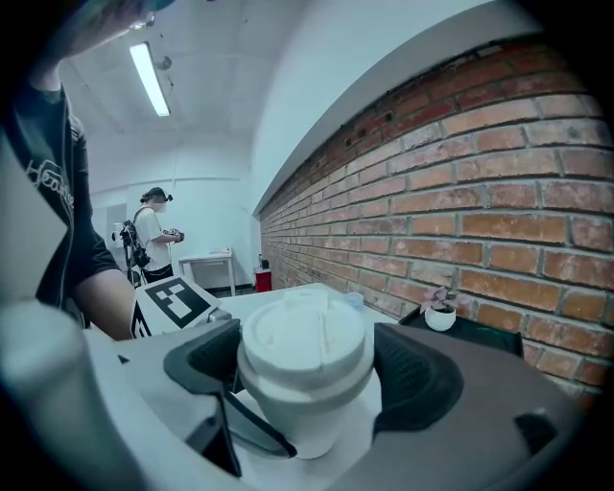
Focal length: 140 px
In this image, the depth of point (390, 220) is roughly 0.374 meters.
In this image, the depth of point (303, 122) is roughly 0.501 meters.
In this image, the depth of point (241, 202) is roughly 2.380 meters.
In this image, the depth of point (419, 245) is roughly 0.303 meters.
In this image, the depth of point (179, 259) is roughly 1.733 meters.
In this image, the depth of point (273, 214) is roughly 1.566 meters.
